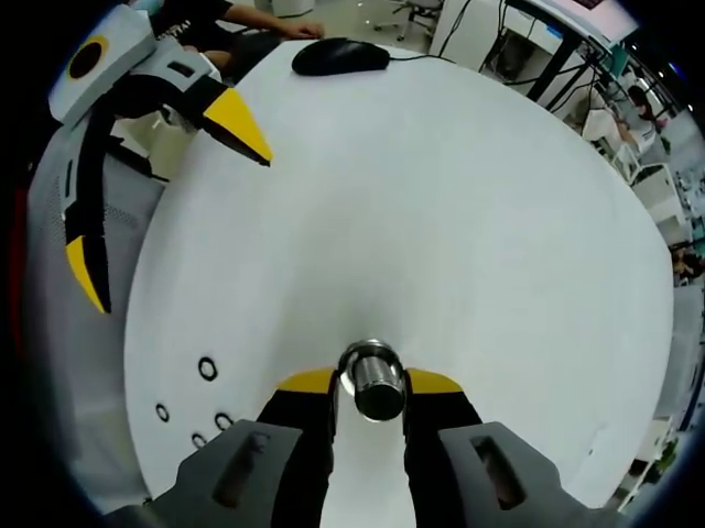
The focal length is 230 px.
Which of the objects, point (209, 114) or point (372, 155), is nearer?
point (209, 114)

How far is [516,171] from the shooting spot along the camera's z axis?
178mm

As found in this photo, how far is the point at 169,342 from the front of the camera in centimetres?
13.7

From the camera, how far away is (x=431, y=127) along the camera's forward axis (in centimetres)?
18.1

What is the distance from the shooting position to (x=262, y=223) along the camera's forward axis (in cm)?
15.8

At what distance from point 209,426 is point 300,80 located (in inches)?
13.69

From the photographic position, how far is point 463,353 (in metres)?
0.146

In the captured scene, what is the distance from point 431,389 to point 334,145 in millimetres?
182

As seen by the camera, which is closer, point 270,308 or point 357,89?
point 270,308

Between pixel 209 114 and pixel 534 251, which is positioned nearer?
pixel 209 114

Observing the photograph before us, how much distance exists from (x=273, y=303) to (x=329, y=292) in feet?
0.128

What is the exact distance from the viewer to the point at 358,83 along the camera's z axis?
192mm

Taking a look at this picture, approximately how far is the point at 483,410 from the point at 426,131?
9.47 inches

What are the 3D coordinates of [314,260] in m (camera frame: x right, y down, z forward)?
(-0.031, -0.006, 0.154)

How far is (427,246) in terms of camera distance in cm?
15.9

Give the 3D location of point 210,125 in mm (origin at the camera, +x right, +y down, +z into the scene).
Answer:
(-84, -80, 92)

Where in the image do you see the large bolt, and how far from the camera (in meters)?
(375, 380), 0.082 meters

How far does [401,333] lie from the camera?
148 millimetres
